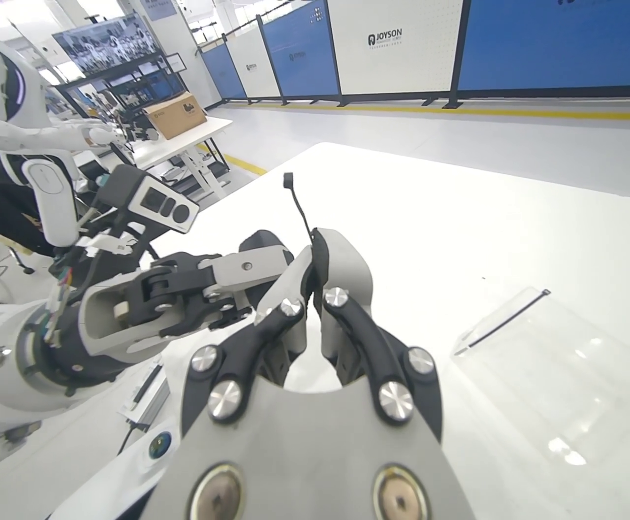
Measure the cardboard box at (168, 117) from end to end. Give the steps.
True size ≈ 30.2 cm
Edge pixels: (153, 125), (197, 103)
Size in the image = √((197 − 153)² + (125 − 103)²) = 49 px
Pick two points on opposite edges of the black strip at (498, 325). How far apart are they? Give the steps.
True size ≈ 9.8 cm
Edge pixels: (468, 347), (548, 290)
Size in the image = √((548 − 468)² + (347 − 290)²) = 98 px
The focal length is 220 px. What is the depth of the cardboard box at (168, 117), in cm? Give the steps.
Depth = focal length × true size ÷ size in the image = 220 × 30.2 ÷ 49 = 135.6 cm
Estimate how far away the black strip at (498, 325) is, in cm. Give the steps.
Depth = focal length × true size ÷ size in the image = 220 × 9.8 ÷ 98 = 22.0 cm
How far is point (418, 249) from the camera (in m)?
0.320
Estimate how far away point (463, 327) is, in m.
0.235
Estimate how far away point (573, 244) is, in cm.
26.6
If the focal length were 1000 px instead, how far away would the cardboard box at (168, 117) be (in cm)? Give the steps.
Depth = focal length × true size ÷ size in the image = 1000 × 30.2 ÷ 49 = 616.3 cm
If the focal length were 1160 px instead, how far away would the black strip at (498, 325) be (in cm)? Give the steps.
Depth = focal length × true size ÷ size in the image = 1160 × 9.8 ÷ 98 = 116.0 cm
